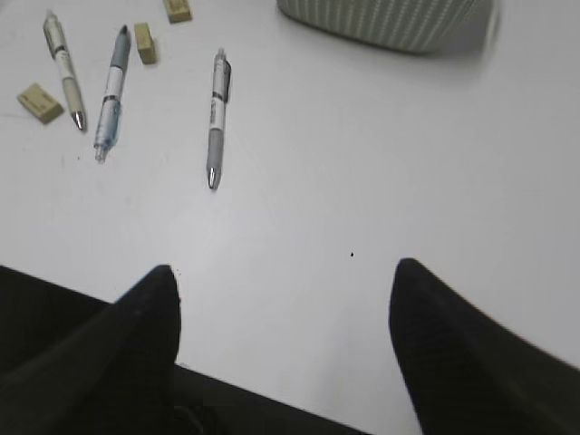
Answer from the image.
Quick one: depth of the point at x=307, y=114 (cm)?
Maybe 39.9 centimetres.

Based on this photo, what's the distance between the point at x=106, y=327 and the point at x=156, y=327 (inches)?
roughly 0.6 inches

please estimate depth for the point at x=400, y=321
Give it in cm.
11.3 centimetres, roughly.

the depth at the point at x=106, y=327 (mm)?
I'd estimate 85 millimetres.

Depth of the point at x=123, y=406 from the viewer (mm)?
82 millimetres from the camera.

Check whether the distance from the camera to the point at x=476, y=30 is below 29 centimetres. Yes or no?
No.

